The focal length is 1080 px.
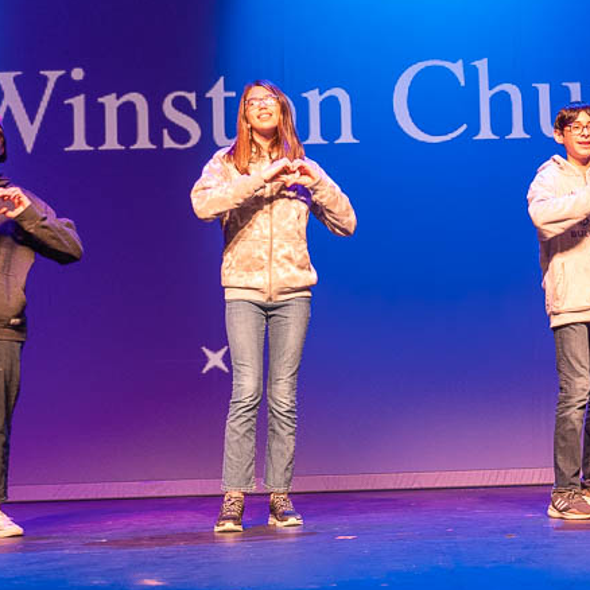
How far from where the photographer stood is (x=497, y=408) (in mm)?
4843

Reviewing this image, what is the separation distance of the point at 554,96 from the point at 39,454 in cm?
281

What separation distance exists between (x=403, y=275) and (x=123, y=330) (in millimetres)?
1270

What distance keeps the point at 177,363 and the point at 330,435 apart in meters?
0.75

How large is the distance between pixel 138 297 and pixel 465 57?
182cm

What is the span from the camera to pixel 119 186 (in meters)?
4.82

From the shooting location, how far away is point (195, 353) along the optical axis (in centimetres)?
480

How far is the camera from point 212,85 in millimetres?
4837

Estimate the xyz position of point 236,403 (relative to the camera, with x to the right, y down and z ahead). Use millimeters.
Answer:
(-190, 352, 3522)

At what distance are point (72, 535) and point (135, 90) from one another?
2.14 metres

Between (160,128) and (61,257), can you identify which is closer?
(61,257)

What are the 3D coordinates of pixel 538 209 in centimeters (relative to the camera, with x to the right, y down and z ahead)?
(82, -29, 365)

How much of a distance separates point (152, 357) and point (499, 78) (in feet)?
6.53

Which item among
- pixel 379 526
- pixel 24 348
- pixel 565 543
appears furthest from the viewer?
pixel 24 348

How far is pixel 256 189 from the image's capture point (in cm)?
344

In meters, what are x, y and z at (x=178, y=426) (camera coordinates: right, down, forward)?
(-0.52, 0.58, 4.81)

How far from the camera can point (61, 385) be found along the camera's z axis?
480 cm

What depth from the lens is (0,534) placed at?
138 inches

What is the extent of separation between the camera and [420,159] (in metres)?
4.85

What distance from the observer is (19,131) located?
483 centimetres

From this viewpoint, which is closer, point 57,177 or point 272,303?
point 272,303

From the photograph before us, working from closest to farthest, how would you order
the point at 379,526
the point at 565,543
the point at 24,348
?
the point at 565,543 → the point at 379,526 → the point at 24,348
